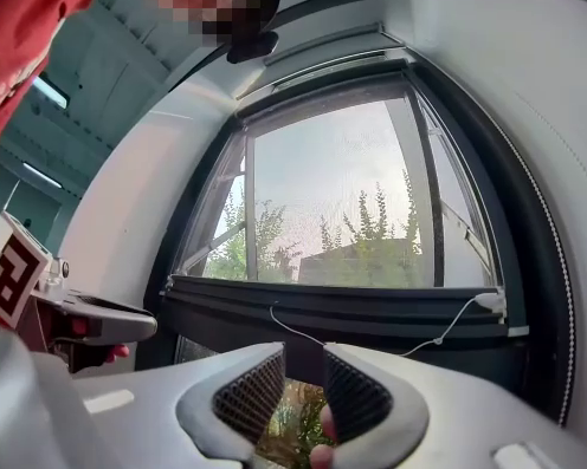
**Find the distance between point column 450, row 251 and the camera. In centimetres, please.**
approx. 37.3 centimetres

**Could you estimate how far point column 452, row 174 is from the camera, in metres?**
approx. 0.349 metres

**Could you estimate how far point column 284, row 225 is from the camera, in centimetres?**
approx. 68.6 centimetres

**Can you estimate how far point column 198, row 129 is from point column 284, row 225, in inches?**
approx. 18.6 inches

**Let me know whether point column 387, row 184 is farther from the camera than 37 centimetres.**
yes

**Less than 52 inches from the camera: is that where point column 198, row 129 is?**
yes

